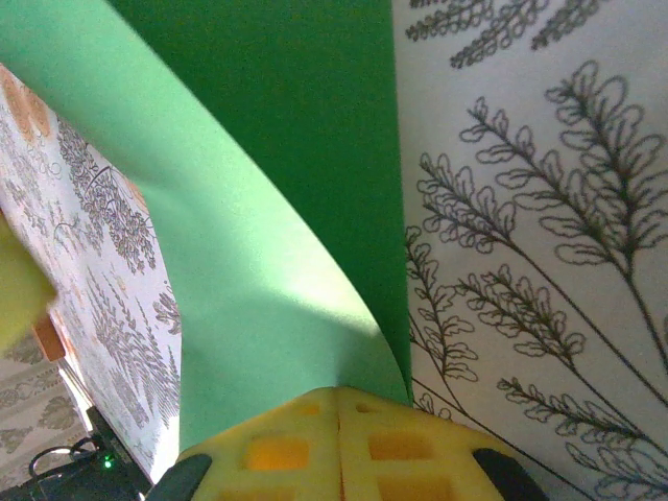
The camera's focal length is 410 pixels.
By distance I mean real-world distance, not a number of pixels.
Pixel column 256, row 305 and pixel column 30, row 137 are 19.8 centimeters apart.
The camera sees pixel column 524, row 303 at a depth of 5.4 centimeters.
Looking through the camera, pixel column 30, row 137 is about 21.6 centimeters away.
Between pixel column 256, row 305 and pixel column 333, row 87, the one closer to the camera is pixel column 333, row 87.
Going straight from pixel column 574, row 112 to pixel column 333, row 87 covers 3.2 centimeters.
